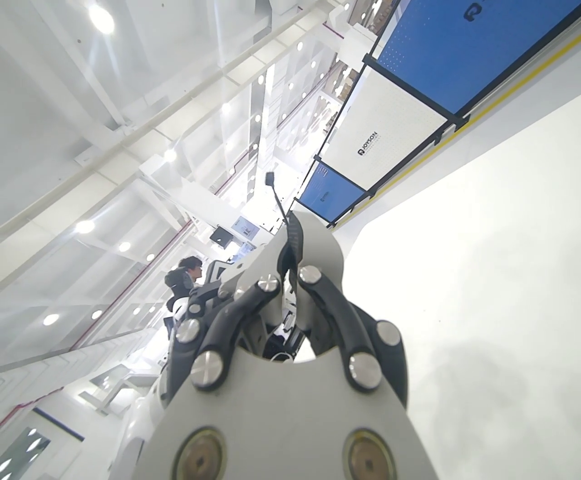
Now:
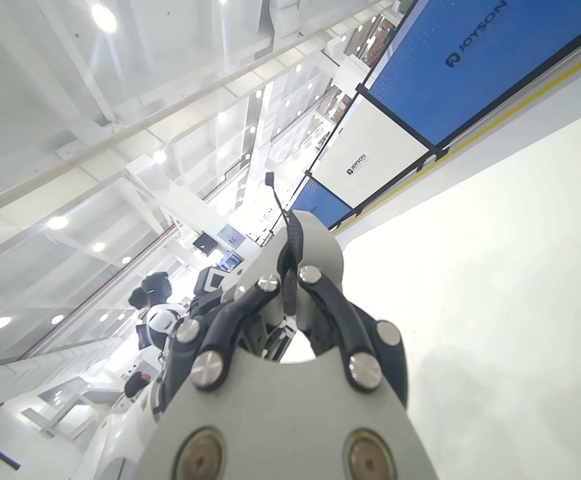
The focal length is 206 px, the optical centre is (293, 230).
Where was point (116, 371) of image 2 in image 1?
[153, 358]
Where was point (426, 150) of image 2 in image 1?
[445, 120]
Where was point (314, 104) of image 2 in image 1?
[319, 83]
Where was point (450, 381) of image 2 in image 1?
[475, 369]
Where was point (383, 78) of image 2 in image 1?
[393, 45]
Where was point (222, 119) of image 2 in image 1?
[226, 111]
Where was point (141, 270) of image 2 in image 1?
[165, 265]
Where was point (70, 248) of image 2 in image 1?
[99, 250]
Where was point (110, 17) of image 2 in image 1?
[107, 17]
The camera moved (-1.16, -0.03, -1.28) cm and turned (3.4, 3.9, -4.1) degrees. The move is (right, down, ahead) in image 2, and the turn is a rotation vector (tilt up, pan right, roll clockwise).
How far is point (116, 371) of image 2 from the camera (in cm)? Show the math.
Match in image 1: (153, 358)
Lens distortion: small
Corrected for the turn = (153, 358) rotated by (-3.4, -3.9, 4.1) degrees = (115, 371)
Parallax in x = 115 - 116 = -1 px, too small to triangulate
Depth ≈ 636.6 cm
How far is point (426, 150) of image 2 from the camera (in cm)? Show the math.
Match in image 1: (445, 120)
Lens distortion: small
Corrected for the turn = (445, 120) rotated by (-3.4, -3.9, 4.1) degrees = (427, 150)
Parallax in x = 427 - 426 = 1 px, too small to triangulate
Depth ≈ 218.8 cm
